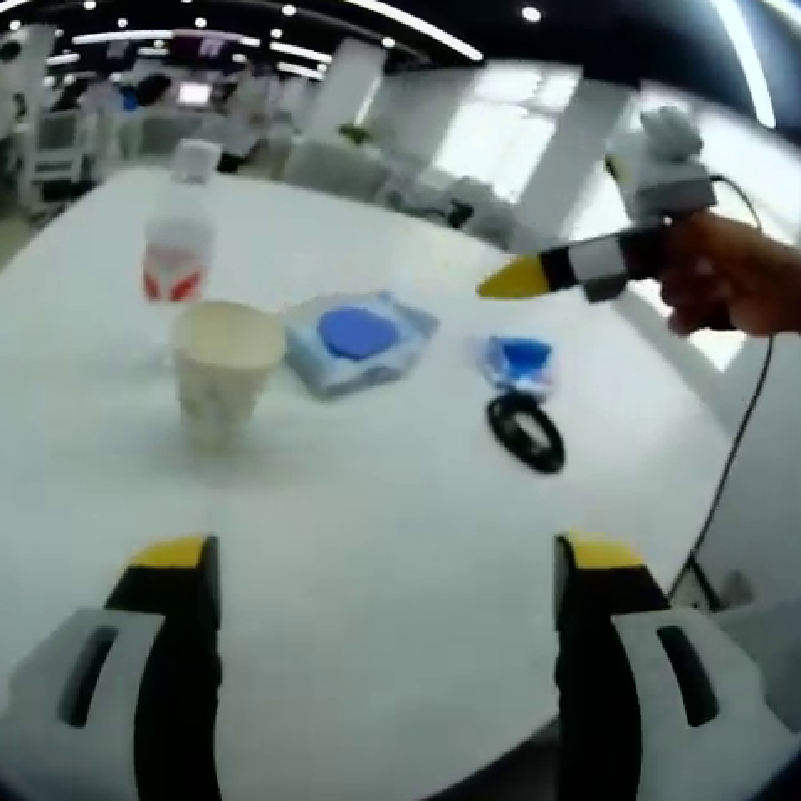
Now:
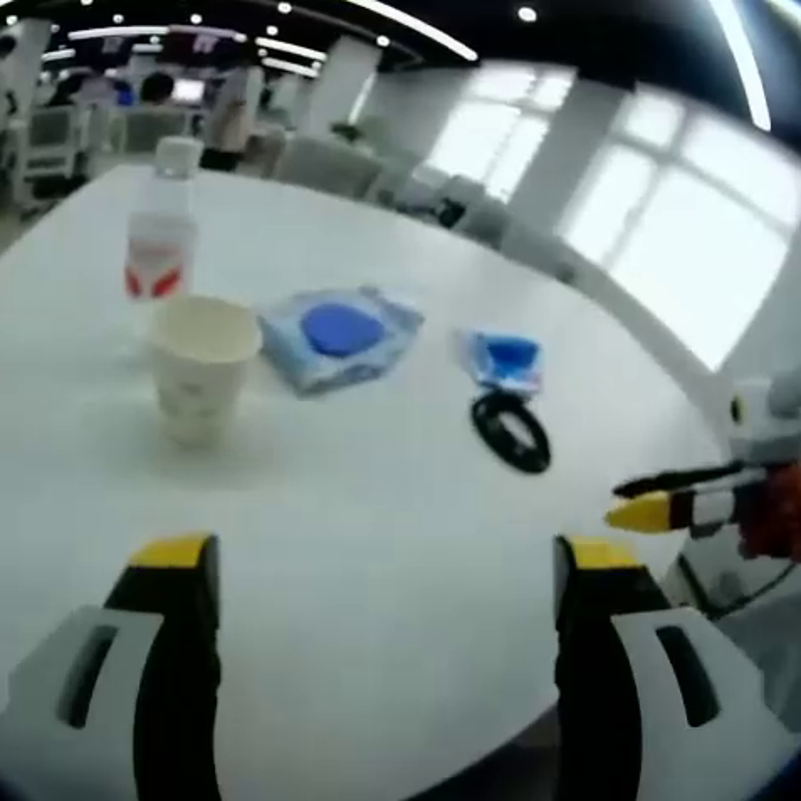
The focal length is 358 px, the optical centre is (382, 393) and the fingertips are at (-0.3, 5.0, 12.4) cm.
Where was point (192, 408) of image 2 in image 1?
[213, 414]
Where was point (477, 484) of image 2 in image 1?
[491, 485]
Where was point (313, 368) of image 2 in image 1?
[330, 371]
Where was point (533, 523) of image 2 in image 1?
[544, 523]
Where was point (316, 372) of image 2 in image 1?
[333, 375]
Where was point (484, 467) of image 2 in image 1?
[499, 468]
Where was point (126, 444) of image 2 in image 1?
[142, 450]
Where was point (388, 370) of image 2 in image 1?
[405, 373]
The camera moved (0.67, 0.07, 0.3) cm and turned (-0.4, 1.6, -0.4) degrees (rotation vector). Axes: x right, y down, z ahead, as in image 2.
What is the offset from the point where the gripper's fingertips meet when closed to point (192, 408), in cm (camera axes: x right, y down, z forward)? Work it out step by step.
Same point in image 1: (213, 414)
Lens distortion: too large to triangulate
Estimated depth ~ 19.6 cm
Right of the camera ~ -11.6 cm
Down from the camera ~ 0.9 cm
From the fingertips = (right, down, depth) - fingertips = (-11.6, 0.9, 19.6) - (-0.3, 5.0, 12.4) = (-11.3, -4.1, 7.2) cm
Would the fingertips close on that exact spot? no
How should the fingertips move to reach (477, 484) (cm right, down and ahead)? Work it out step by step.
Same point in image 1: (491, 485)
Lens distortion: small
With the camera's turn undone = (491, 485) rotated by (0.4, -1.6, 0.4) degrees = (479, 482)
Parallax in x = 479 - 477 = 2 px, too small to triangulate
Estimated depth ~ 30.6 cm
Right of the camera ~ 8.6 cm
Down from the camera ~ 8.1 cm
From the fingertips = (right, down, depth) - fingertips = (8.6, 8.1, 30.6) - (-0.3, 5.0, 12.4) = (8.9, 3.1, 18.2) cm
Would the fingertips close on that exact spot? no
